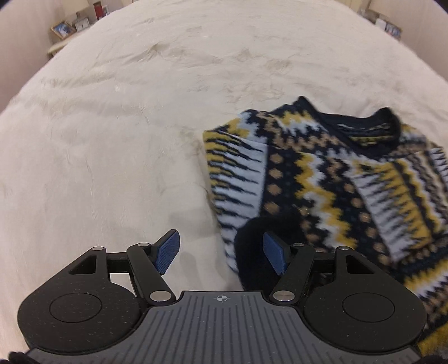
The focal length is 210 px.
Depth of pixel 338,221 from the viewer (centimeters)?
17.5 cm

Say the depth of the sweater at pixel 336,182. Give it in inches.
7.8 in

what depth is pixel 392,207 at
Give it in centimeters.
17.6 cm

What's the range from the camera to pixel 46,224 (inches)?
6.8 in

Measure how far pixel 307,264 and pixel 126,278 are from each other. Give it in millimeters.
142 mm

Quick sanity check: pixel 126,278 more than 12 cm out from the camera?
yep

